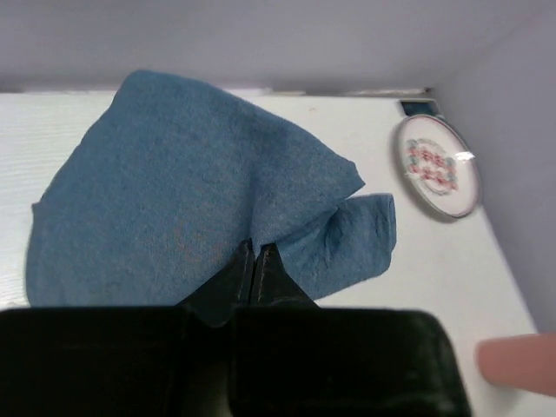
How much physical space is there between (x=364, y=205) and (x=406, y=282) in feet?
1.232

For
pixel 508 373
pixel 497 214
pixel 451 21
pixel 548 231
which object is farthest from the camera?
pixel 497 214

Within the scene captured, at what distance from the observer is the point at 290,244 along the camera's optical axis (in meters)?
0.147

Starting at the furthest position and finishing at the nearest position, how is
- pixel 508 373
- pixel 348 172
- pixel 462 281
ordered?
1. pixel 462 281
2. pixel 508 373
3. pixel 348 172

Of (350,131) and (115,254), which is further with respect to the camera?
(350,131)

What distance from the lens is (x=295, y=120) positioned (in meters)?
0.492

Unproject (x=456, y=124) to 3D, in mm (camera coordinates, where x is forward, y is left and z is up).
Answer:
(690, -377, 178)

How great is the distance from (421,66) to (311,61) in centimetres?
25.7

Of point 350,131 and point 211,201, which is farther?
point 350,131

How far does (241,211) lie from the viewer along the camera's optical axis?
17.1 centimetres

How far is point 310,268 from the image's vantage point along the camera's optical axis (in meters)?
0.154

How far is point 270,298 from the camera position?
85 mm

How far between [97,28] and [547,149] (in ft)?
2.252

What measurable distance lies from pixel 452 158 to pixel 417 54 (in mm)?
208

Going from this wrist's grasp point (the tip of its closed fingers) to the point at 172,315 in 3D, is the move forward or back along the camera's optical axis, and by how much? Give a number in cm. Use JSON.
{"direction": "back", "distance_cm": 11.2}

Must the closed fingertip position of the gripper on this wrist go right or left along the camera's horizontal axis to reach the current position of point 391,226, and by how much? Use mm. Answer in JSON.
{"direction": "right", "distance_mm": 63}

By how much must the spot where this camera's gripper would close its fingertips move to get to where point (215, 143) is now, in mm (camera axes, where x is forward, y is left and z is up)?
(34, 25, 53)

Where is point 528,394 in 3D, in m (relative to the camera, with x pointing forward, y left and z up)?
(0.535, -0.407, -0.290)

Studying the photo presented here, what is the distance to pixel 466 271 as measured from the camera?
56.4cm

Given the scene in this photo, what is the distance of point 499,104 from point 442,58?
137mm

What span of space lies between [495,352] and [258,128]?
1.657 feet

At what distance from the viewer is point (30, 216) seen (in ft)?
0.989

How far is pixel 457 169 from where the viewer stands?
0.642 metres

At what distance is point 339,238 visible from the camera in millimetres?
160

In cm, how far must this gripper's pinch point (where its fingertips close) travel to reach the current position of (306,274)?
2.4

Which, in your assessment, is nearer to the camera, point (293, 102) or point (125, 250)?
point (125, 250)

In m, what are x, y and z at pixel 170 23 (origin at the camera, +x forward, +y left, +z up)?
(0.335, 0.100, 0.187)
